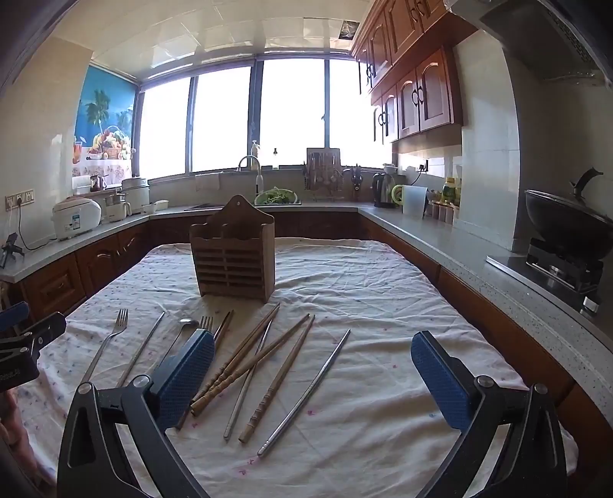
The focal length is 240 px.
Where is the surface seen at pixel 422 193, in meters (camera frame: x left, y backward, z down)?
(-0.546, -1.034, -0.340)

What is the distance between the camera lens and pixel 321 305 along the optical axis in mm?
406

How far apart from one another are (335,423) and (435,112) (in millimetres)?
1229

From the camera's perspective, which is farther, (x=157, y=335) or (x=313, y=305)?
(x=313, y=305)

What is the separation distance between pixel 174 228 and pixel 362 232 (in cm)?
122.3

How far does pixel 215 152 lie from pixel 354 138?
1.32 metres

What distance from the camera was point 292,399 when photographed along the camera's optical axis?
0.22 metres

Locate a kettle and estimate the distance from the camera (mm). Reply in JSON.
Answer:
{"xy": [383, 189], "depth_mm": 1430}

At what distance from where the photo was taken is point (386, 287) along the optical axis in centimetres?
46.8

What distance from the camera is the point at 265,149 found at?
1.93 m

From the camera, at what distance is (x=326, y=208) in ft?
4.63

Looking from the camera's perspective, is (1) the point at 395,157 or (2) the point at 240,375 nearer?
(2) the point at 240,375

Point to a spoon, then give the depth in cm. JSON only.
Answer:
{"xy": [186, 323], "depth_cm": 32.9}

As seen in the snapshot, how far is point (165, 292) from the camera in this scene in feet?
1.41

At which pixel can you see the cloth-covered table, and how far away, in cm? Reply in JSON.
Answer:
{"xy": [383, 287], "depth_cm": 46.9}

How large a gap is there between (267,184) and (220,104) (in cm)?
104.0

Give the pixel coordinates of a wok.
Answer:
(567, 226)

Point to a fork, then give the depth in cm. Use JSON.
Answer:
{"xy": [120, 324], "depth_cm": 30.1}

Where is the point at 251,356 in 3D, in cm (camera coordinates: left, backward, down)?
(7.7, -28.1, 12.1)

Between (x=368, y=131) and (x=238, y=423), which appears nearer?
(x=238, y=423)

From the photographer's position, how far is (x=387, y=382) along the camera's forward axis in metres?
0.23

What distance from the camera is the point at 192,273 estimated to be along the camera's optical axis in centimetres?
53.2

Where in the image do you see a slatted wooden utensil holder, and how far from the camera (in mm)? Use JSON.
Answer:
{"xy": [233, 260], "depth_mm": 397}
